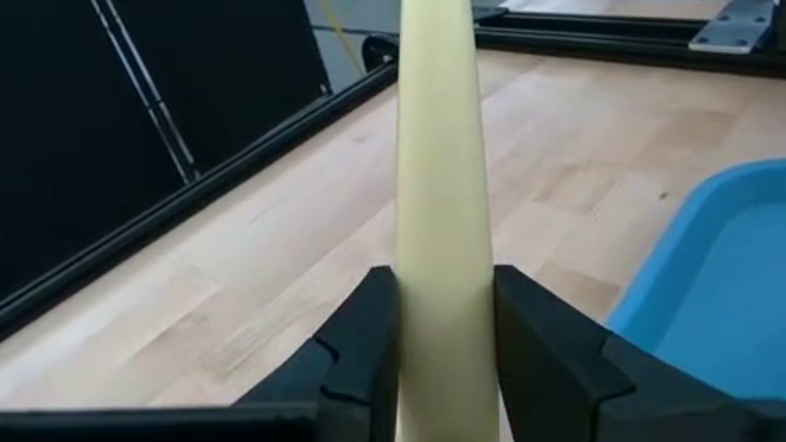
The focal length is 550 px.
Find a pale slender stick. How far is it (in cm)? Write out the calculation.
Location: (444, 225)
Endpoints: (399, 182), (485, 179)
Size in the image = √((485 - 399)² + (182 - 179)²) = 86 px
True size ≈ 1.7 cm
Depth = focal length · true size / size in the image = 550 · 1.7 / 86 = 10.9 cm
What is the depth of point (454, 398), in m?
0.094
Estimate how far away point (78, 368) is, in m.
0.367
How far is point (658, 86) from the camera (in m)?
0.492
